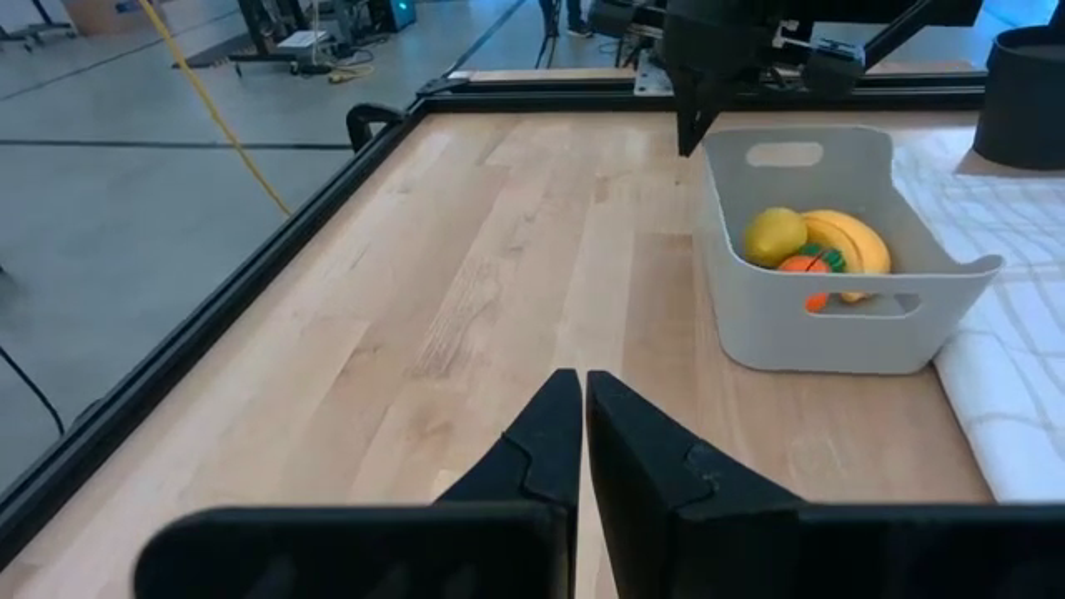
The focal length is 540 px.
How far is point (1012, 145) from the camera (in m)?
0.496
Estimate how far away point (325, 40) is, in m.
4.706
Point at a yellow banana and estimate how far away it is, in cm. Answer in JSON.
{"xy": [837, 230], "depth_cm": 38.6}
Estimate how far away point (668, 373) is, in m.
0.349
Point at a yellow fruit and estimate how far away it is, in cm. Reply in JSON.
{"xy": [774, 235], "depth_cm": 38.6}
